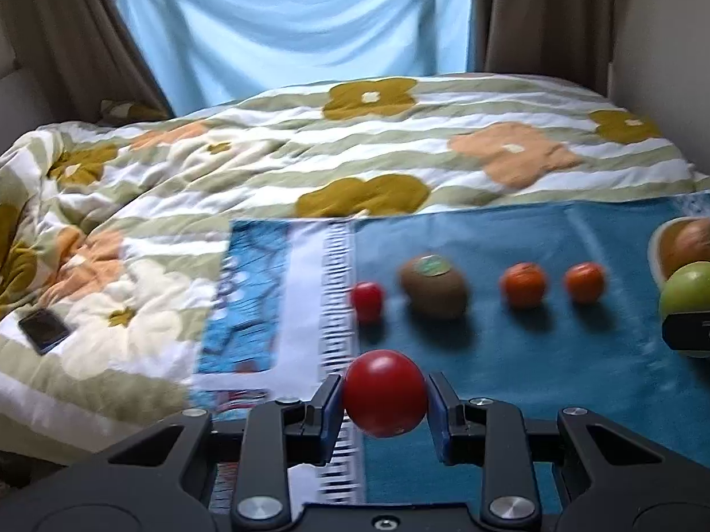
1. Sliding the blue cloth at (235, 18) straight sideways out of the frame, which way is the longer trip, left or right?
right
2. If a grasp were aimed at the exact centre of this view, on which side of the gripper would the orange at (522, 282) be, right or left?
right
